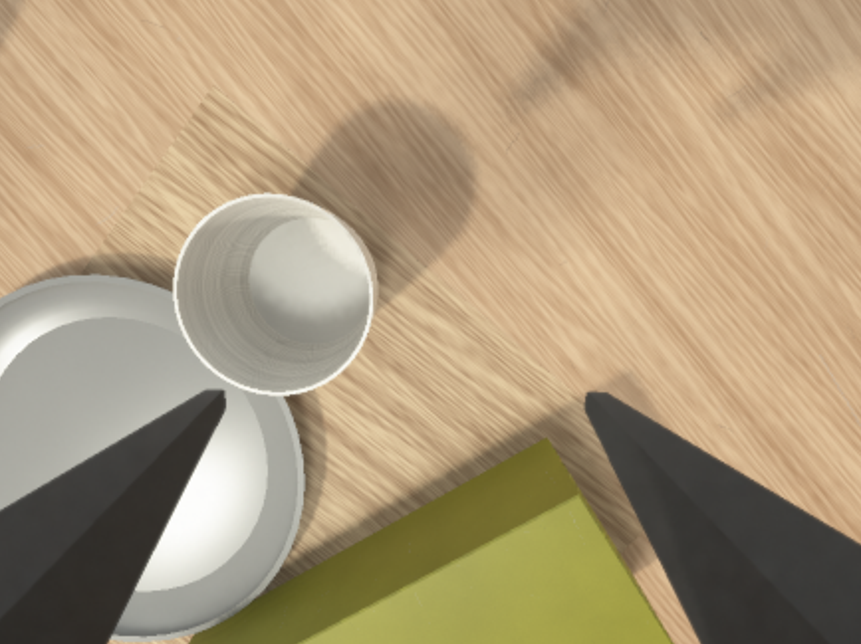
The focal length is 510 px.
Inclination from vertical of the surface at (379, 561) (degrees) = 0
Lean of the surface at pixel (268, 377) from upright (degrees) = 3
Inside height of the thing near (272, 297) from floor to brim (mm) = 62
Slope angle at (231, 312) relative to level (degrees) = 84
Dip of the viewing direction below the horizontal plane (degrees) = 80
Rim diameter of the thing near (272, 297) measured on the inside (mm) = 73
